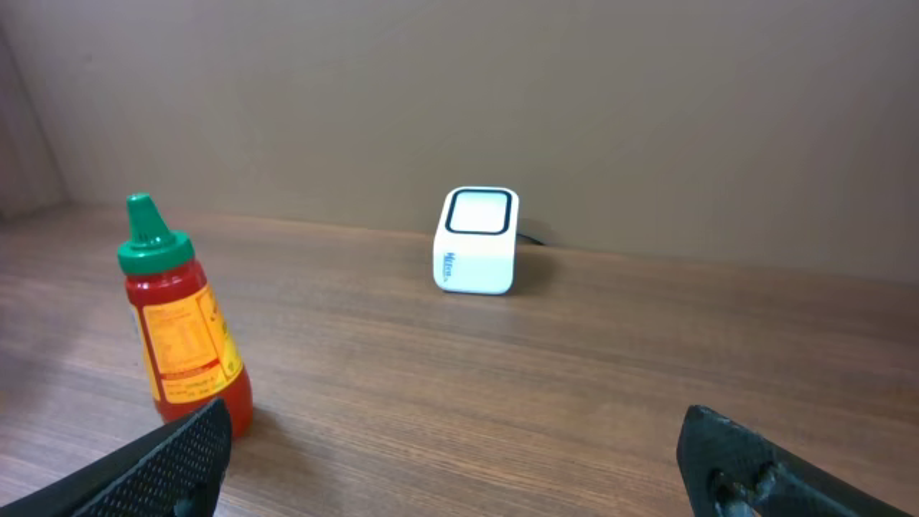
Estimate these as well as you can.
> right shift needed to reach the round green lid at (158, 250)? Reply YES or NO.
NO
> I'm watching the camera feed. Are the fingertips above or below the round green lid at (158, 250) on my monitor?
below
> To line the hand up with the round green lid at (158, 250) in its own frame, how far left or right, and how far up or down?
17.8 cm left, 4.0 cm down
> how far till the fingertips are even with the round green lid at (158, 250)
18.0 cm
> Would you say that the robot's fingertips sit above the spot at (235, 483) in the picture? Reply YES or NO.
YES
